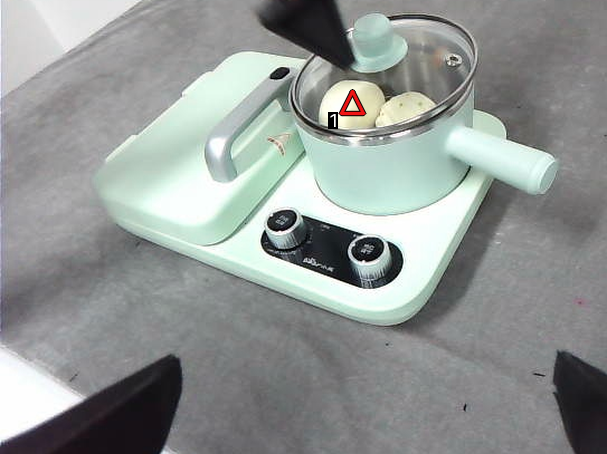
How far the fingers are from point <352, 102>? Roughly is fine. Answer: 35 cm.
